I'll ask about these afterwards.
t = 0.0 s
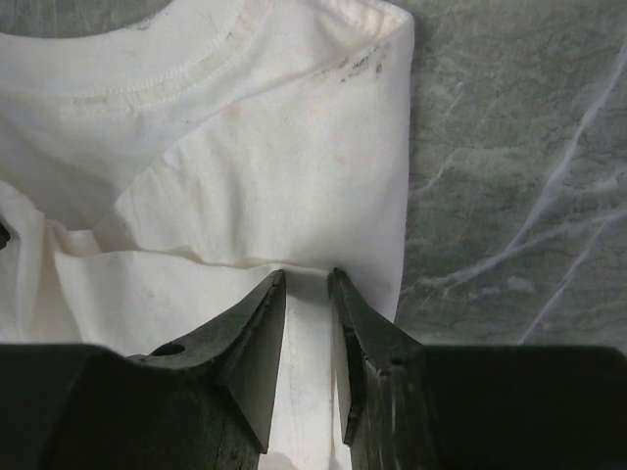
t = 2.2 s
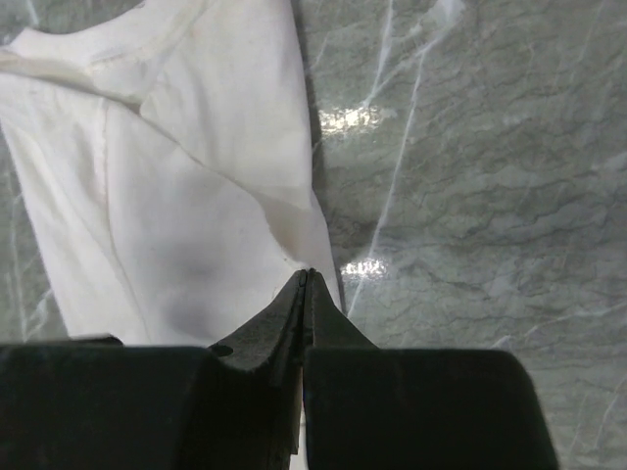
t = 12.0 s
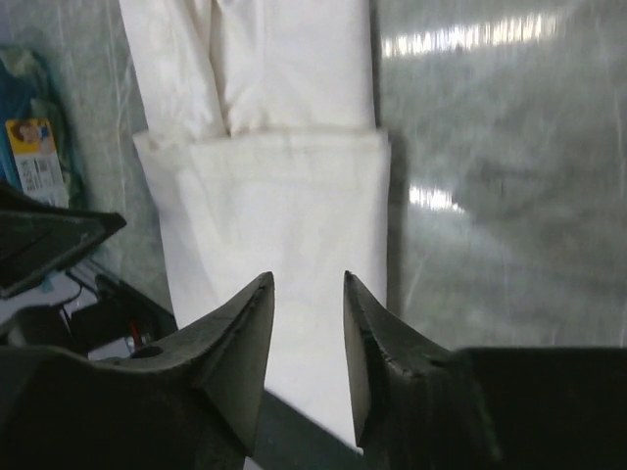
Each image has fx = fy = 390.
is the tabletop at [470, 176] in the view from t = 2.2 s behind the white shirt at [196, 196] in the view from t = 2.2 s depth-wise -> nope
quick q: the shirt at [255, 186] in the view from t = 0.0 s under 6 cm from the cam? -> nope
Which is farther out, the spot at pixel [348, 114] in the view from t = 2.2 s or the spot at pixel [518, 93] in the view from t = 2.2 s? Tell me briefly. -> The spot at pixel [348, 114] in the view from t = 2.2 s, by depth.
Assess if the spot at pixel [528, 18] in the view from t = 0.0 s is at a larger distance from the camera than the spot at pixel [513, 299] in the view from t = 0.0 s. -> nope
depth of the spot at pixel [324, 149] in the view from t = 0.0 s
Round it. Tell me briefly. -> 12 cm.
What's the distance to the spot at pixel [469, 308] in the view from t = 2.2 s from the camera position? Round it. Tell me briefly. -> 21 cm from the camera.
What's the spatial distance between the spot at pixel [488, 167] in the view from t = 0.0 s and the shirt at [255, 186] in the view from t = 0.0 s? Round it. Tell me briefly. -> Roughly 8 cm.
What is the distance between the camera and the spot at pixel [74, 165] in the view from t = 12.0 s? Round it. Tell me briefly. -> The depth is 54 cm.
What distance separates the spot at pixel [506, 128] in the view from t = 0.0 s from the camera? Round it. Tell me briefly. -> I'd estimate 12 cm.
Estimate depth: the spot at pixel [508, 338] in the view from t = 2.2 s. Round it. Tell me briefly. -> It's about 21 cm away.
